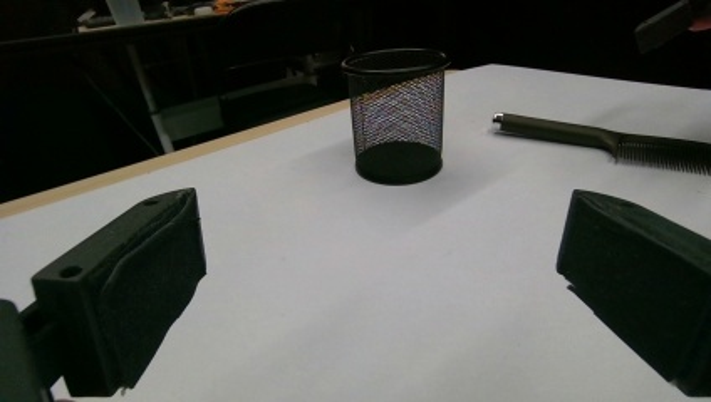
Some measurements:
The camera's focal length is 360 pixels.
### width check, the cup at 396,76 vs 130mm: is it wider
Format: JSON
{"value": false}

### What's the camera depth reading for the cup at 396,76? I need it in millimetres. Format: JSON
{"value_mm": 271}

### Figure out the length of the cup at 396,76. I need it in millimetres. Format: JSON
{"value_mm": 120}

